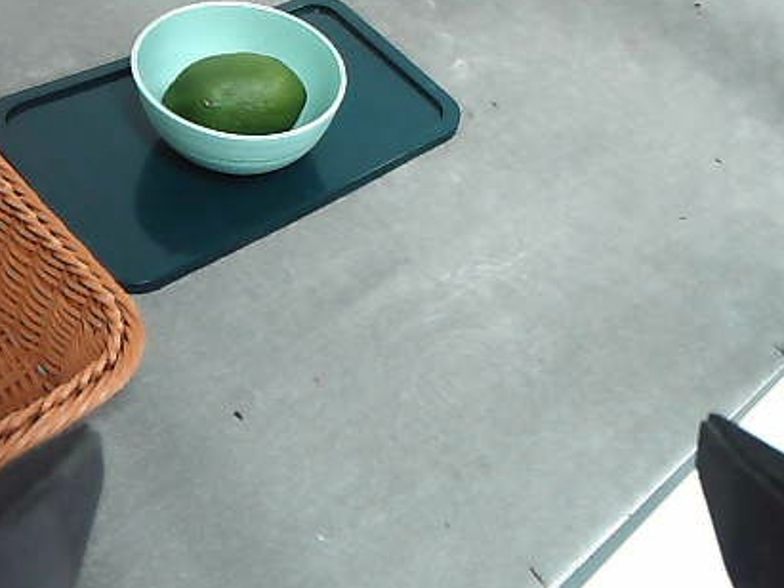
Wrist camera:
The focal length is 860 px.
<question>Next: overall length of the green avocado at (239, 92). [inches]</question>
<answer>3.0 in.</answer>
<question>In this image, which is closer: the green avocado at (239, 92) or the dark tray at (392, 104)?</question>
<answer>The green avocado.</answer>
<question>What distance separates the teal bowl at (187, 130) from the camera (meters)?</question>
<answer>0.473 m.</answer>
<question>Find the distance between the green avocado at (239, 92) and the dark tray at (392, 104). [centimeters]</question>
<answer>12.3 cm.</answer>
